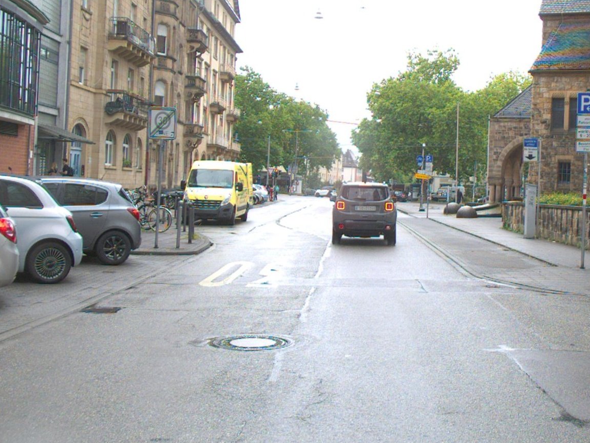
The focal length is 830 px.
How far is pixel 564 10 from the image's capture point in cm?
4290

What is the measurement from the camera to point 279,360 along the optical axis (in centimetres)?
751

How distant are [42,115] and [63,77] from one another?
2483mm

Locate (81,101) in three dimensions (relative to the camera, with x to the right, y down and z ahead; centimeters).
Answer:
(-1053, -569, 4209)

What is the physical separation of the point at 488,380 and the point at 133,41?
4487 cm

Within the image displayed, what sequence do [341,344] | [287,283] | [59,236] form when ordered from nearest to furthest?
[341,344], [59,236], [287,283]

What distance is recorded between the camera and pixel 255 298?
12.0m

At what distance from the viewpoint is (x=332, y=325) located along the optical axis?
9.37 metres

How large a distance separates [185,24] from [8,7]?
36.4 metres

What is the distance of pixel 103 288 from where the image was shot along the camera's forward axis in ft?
42.5

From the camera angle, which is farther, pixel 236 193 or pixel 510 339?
pixel 236 193

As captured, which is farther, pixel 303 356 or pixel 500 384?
pixel 303 356

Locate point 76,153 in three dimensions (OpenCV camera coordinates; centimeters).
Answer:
(-1090, -323, 4256)

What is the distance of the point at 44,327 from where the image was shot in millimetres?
9571

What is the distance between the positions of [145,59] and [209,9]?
30396 mm

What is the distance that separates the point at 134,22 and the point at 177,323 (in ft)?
140

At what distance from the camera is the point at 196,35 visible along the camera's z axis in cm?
6639

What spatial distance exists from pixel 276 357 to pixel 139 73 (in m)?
45.5

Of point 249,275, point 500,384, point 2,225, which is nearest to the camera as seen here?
point 500,384

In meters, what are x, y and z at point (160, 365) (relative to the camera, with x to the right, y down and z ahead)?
(-1.17, 1.20, 7.45)

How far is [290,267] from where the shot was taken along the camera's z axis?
1648 cm

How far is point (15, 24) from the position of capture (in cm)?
3120
